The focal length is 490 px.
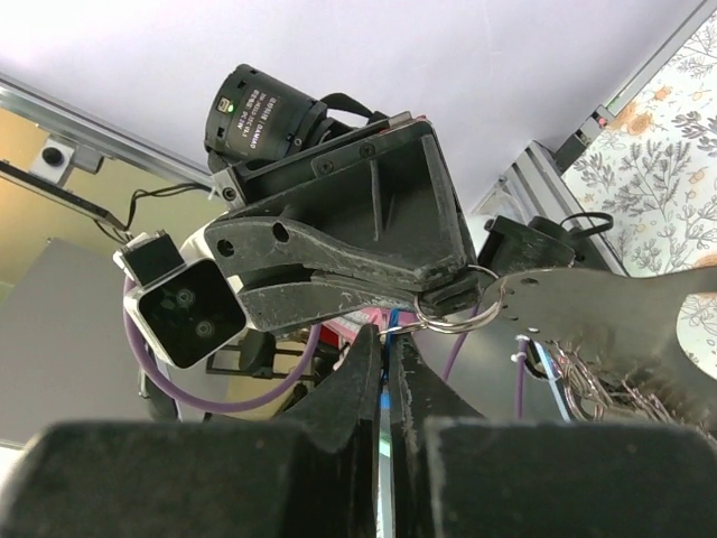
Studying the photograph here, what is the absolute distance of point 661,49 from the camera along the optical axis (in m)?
0.570

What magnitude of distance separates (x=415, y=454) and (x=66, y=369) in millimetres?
2368

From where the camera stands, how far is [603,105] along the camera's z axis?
0.627 metres

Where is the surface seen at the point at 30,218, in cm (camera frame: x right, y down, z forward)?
(-170.7, -26.6, 262.4)

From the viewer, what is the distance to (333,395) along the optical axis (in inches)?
3.56

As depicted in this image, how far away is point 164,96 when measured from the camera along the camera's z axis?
0.658 meters

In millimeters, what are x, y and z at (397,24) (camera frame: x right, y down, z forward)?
(49, -305, 602)

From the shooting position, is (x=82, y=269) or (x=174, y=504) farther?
(x=82, y=269)

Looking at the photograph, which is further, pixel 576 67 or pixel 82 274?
pixel 82 274

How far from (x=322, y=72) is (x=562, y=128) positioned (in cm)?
35.4

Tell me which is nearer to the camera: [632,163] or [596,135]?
[632,163]

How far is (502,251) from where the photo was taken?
16.67 inches

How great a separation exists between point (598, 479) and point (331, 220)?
16.5cm

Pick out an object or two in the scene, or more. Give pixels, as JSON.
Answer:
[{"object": "keyring", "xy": [456, 317]}]

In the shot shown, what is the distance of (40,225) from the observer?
2.654 meters

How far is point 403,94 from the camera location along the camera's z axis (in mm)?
659

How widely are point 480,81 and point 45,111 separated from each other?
56.9 centimetres

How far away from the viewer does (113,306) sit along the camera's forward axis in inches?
91.66
